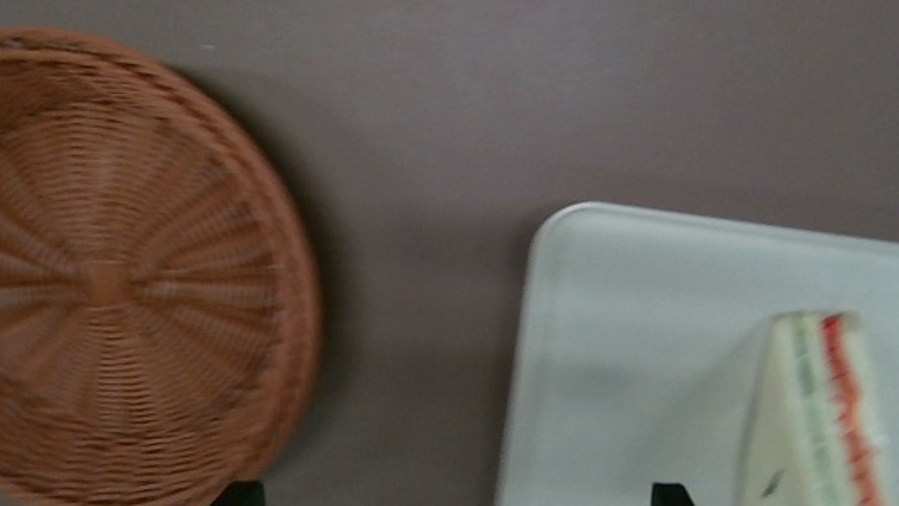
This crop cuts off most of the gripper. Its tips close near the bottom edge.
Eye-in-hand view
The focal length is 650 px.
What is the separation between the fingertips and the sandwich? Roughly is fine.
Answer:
Estimated at 26 cm.
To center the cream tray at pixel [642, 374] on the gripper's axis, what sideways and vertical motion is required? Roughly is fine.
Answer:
You'd move 10 cm right and 5 cm down.
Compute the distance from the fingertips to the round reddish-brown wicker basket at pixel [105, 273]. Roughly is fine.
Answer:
Approximately 35 cm.
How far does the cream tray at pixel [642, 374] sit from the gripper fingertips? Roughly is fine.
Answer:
Around 27 cm, I'd say.
